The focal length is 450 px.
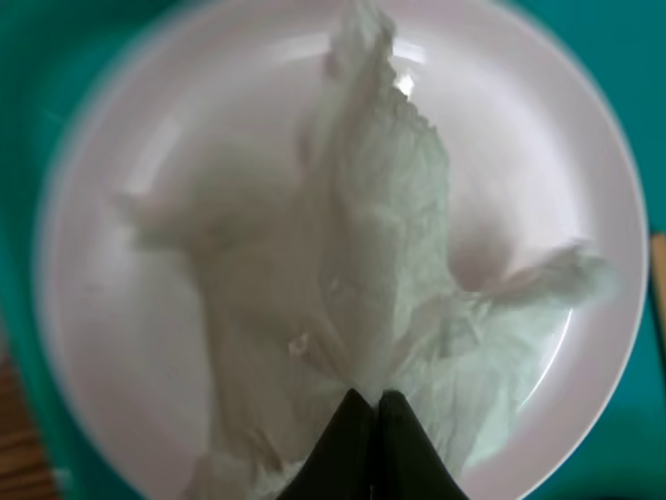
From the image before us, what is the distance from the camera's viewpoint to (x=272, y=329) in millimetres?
157

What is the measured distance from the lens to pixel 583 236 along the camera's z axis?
156 millimetres

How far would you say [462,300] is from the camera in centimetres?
15.9

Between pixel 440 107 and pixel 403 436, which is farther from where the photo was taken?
pixel 440 107

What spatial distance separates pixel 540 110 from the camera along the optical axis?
14.7 centimetres

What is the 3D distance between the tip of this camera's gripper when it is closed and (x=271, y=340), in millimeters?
70

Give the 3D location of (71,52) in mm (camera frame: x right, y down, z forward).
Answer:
(-77, -59, 141)

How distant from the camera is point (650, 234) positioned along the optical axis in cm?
16.8

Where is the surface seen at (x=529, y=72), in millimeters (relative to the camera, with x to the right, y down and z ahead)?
(64, -58, 142)

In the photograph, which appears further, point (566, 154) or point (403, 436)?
point (566, 154)

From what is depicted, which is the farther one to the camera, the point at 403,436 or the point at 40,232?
the point at 40,232

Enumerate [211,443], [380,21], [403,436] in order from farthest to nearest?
[211,443], [380,21], [403,436]

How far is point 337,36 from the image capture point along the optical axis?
14.2 cm

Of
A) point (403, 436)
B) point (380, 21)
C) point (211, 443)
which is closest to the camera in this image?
point (403, 436)

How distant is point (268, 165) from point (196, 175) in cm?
2.4

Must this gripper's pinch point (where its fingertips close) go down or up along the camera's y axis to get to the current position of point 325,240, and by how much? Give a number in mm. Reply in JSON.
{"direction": "up", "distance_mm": 37}

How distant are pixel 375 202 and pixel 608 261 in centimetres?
8.8

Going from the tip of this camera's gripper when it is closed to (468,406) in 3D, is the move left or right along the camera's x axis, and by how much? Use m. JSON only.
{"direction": "right", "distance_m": 0.042}

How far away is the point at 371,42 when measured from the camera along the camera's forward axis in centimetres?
14.1

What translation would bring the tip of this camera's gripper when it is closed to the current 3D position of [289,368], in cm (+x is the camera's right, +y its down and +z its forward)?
(-2.3, 0.7, 6.3)

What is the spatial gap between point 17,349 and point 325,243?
0.107 meters

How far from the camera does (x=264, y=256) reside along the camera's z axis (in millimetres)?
157

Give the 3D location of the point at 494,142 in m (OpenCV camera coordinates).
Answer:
(0.057, -0.038, 0.154)

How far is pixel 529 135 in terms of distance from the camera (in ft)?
0.497

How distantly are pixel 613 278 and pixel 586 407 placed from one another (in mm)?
49

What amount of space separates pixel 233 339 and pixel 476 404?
3.59 inches
